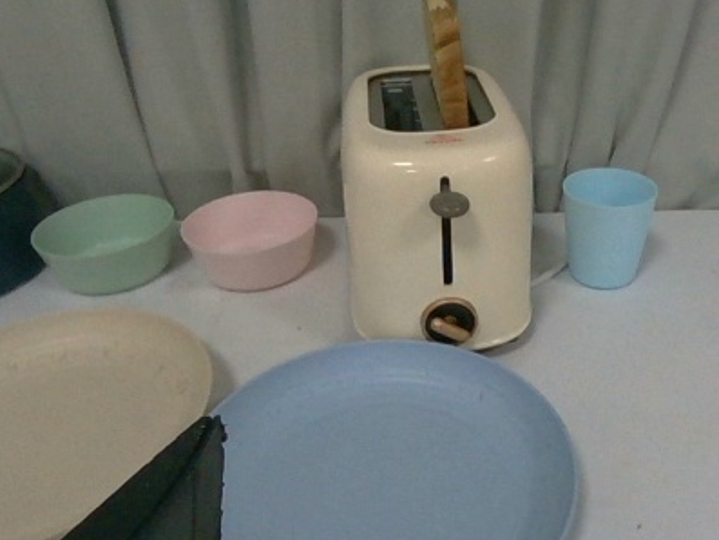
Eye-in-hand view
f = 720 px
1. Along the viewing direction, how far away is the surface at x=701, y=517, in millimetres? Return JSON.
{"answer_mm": 388}
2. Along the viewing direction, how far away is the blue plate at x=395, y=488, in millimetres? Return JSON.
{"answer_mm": 421}
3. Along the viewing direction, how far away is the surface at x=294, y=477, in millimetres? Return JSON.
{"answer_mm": 433}
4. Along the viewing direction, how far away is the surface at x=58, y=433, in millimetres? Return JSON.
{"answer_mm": 489}
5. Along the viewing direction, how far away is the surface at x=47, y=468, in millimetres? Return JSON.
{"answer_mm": 463}
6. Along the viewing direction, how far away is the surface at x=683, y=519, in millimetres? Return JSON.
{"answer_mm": 388}
